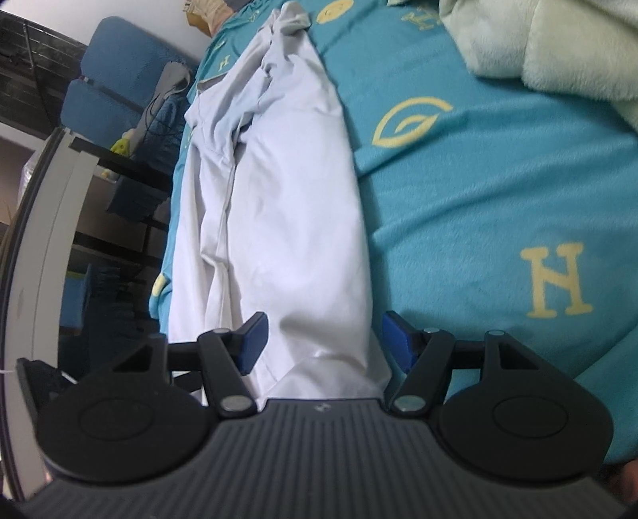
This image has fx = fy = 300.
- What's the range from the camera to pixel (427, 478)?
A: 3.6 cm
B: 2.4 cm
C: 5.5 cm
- A
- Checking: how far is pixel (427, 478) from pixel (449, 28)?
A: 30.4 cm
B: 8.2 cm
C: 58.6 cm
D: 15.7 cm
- A
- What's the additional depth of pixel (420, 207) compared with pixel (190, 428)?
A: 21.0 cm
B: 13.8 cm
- B
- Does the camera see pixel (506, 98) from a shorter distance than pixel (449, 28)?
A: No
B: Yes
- B
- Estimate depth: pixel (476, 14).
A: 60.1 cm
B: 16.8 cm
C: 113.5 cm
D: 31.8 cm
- B
